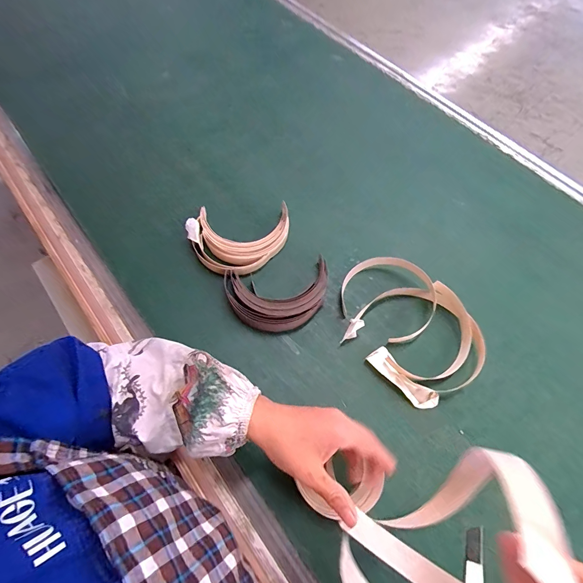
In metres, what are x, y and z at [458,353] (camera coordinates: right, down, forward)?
(0.253, 0.094, 0.493)

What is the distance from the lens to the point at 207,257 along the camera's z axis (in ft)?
1.848

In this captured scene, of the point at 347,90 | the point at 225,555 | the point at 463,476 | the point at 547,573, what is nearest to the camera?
the point at 547,573

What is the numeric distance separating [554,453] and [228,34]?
3.450 ft

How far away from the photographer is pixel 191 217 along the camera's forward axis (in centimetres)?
57.2

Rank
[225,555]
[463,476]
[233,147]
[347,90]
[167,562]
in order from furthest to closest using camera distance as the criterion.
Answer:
[347,90] → [233,147] → [463,476] → [225,555] → [167,562]

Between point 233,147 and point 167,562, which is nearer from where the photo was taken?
point 167,562

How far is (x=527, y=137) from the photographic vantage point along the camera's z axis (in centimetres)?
210.4

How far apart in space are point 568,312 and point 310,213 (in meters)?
0.478

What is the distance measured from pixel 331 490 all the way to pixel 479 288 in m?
0.444

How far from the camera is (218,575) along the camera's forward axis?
23.2cm

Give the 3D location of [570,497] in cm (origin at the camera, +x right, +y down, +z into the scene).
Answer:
(35.6, 26.2, 41.7)

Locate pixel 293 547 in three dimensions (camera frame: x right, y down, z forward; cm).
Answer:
(0.2, 31.1, 39.8)

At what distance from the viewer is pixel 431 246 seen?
60.5 cm

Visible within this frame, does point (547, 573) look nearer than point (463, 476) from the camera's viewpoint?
Yes

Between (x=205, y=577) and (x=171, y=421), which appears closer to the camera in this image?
(x=205, y=577)

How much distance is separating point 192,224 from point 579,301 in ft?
2.189

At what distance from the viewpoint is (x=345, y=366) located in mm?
492

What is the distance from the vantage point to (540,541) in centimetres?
18.8

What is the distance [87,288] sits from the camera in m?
0.524

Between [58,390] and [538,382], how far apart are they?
61.3 cm

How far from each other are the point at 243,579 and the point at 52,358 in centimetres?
25.3

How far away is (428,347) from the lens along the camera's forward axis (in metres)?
0.507
